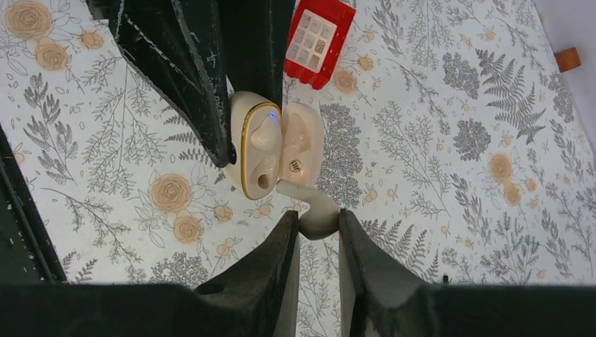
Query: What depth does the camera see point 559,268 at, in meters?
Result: ~0.508 m.
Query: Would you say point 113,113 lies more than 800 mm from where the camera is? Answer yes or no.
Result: No.
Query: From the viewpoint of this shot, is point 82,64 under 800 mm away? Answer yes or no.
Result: Yes.
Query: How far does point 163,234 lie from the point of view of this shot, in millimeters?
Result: ~385 mm.
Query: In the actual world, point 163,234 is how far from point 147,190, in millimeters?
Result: ~48 mm.
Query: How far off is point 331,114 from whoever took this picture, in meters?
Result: ~0.447 m.
